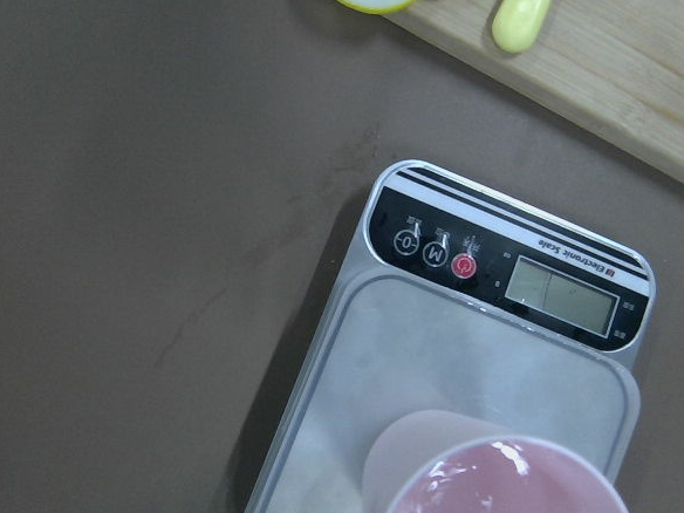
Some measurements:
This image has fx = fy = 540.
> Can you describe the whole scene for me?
A silver electronic scale with a black control panel sits at an angle on a dark brownish surface, with a pink, open-topped container at the bottom of the view. At the top right is part of a light wooden board with a pale yellow-green, rounded object on it. Another object with a yellow-green edge is cut off at the top of the photo.
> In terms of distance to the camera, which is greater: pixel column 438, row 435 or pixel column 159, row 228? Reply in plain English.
Of the two, pixel column 438, row 435 and pixel column 159, row 228, the farther is pixel column 159, row 228.
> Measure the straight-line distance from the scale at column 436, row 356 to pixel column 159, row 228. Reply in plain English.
The estimated distance from pixel column 159, row 228 to the scale at column 436, row 356 is 139 millimeters.
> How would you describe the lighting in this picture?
Rather dim, with a few bright reflections
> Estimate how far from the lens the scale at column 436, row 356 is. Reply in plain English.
Measured from the camera, the scale at column 436, row 356 is 231 millimeters away.
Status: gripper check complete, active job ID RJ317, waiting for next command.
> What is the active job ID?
RJ317
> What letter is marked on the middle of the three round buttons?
The letter M
